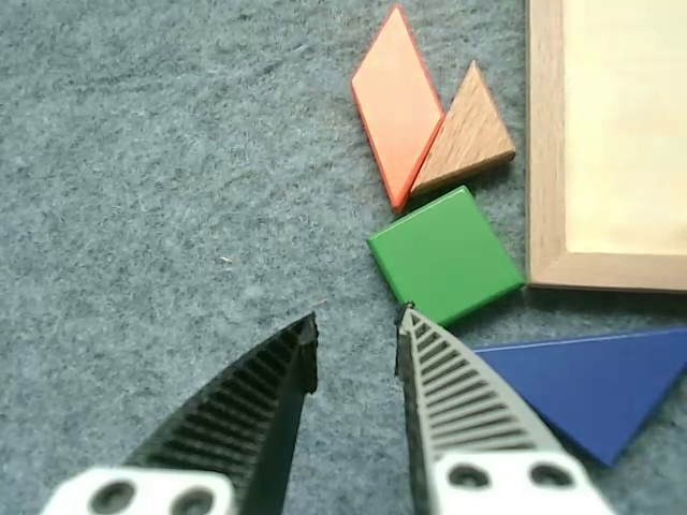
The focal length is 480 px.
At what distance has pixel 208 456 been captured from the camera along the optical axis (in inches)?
3.14

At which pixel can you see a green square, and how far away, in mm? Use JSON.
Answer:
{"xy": [446, 256], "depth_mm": 145}

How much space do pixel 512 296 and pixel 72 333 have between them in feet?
0.51

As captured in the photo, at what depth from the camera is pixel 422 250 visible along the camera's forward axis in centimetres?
14.7

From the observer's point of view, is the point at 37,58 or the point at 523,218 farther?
the point at 37,58

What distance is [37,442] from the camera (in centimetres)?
17.3

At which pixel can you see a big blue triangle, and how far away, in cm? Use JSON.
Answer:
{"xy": [585, 380], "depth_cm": 13.0}

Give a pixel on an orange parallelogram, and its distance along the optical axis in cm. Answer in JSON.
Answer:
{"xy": [397, 102], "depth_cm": 15.9}

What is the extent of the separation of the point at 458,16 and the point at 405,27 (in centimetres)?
2.2

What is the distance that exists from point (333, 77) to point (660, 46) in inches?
4.18

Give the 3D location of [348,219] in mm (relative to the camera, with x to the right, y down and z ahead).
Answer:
(2, -13, 164)

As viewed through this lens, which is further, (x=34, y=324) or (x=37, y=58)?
(x=37, y=58)

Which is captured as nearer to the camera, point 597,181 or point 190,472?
point 190,472

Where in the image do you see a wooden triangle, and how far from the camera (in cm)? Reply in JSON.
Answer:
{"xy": [464, 133], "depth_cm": 15.2}

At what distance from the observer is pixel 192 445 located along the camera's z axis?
8.2 centimetres

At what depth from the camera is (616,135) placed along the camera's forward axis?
148 mm

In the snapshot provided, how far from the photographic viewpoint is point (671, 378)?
12.6 centimetres

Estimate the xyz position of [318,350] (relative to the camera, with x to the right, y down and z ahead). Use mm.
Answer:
(-8, 30, 157)

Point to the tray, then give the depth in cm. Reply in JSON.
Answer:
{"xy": [544, 161], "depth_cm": 15.0}

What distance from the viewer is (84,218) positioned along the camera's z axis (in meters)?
0.19

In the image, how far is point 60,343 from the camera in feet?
0.59

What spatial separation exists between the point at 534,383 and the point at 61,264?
0.17m
